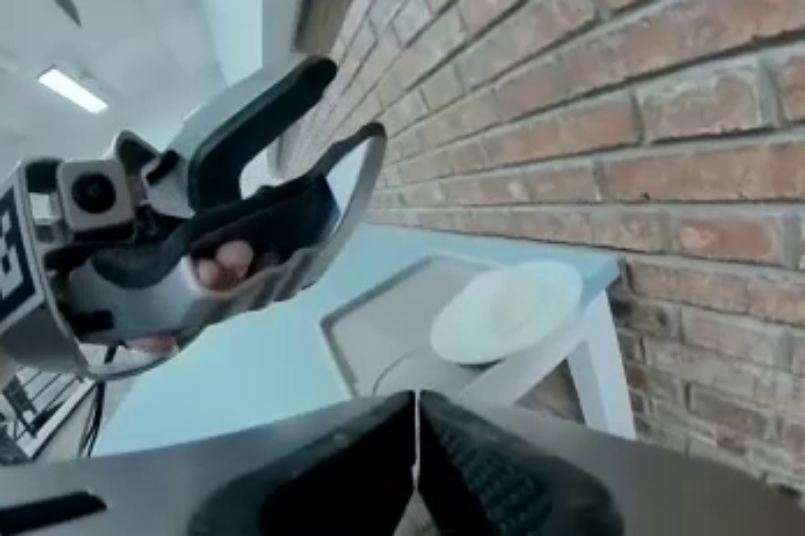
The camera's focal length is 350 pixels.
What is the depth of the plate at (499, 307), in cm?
34.8
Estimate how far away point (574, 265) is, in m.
0.411
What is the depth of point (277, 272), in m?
0.128
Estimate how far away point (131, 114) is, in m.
3.522
